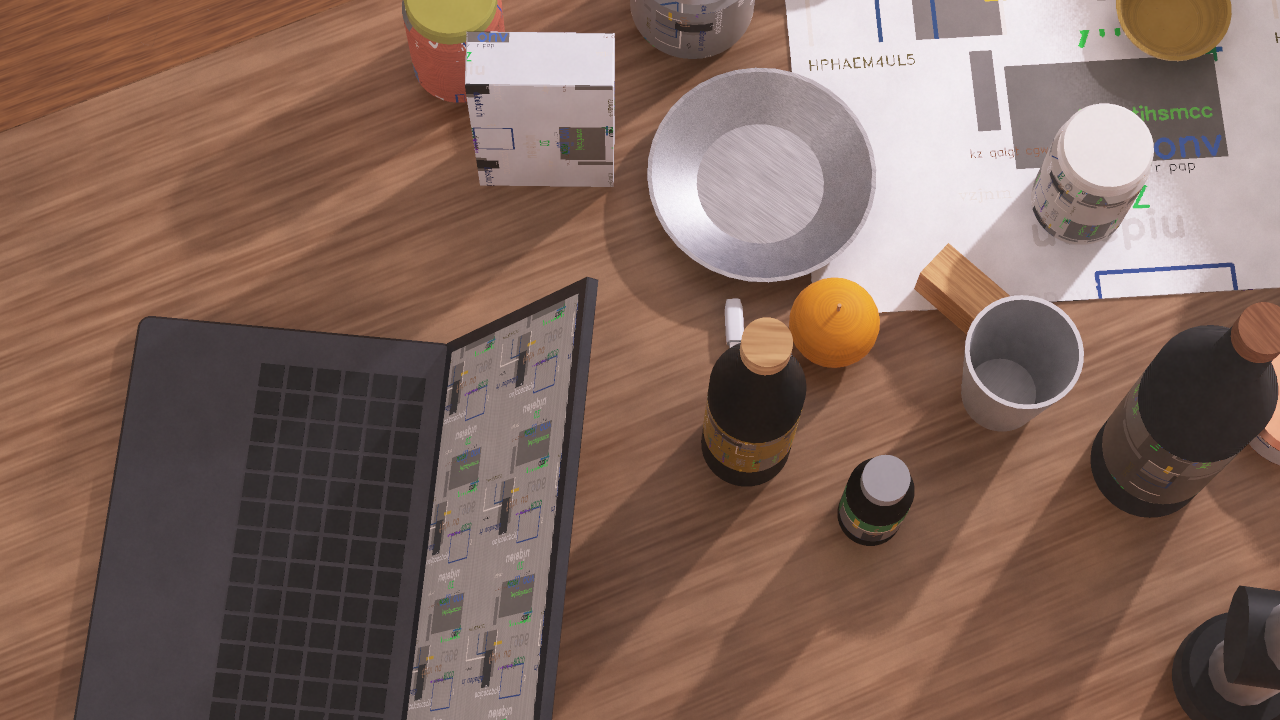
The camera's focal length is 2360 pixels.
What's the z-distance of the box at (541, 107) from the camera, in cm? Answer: 150 cm.
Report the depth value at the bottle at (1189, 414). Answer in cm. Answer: 138 cm.
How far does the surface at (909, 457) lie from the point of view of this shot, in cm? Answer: 158 cm.
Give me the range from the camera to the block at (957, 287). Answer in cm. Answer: 158 cm.
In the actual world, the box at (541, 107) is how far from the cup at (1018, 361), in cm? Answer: 37 cm.
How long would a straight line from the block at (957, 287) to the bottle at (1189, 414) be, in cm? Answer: 24 cm.
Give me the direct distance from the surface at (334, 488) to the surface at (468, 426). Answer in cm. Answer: 10 cm.
